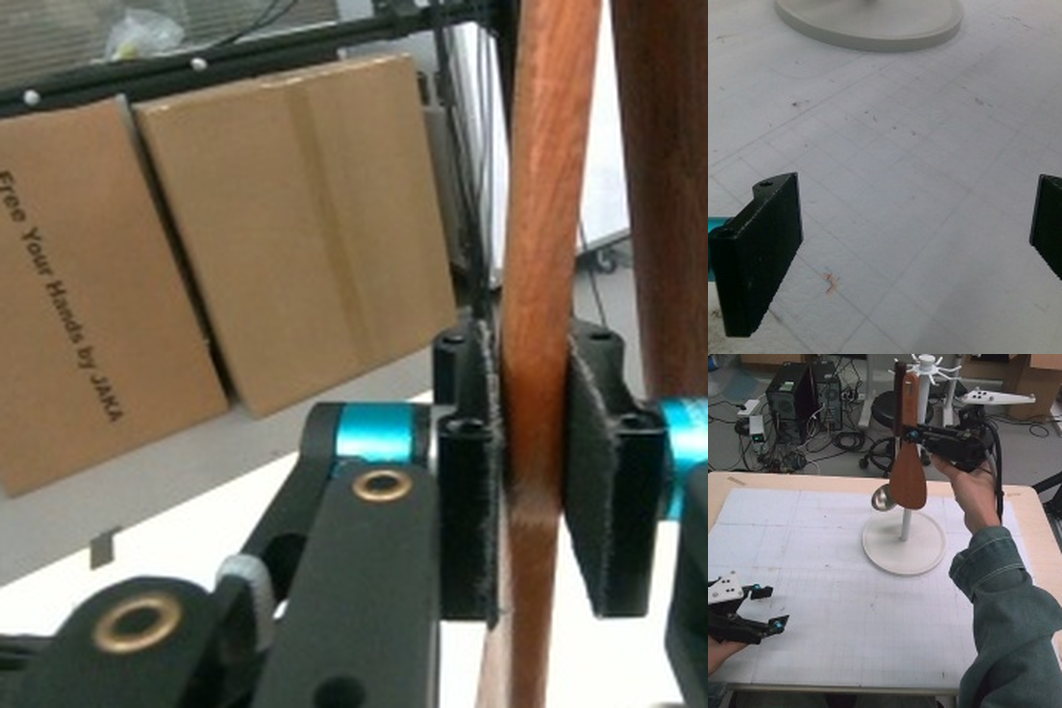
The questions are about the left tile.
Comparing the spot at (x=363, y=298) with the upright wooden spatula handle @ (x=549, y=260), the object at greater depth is the spot at (x=363, y=298).
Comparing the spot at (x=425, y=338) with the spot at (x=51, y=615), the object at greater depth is the spot at (x=425, y=338).
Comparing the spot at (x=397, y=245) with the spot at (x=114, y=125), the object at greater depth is the spot at (x=397, y=245).
